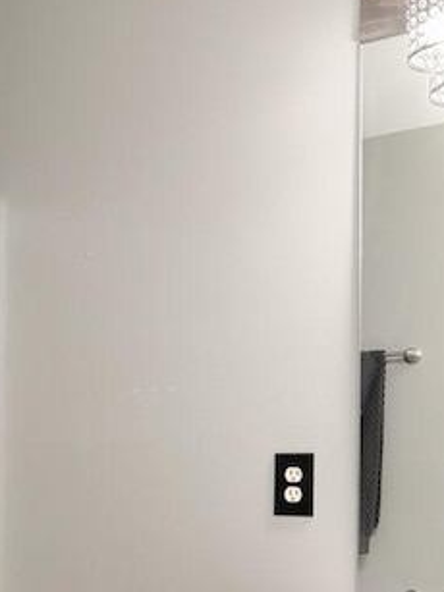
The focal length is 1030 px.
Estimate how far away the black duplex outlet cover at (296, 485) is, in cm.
202.0
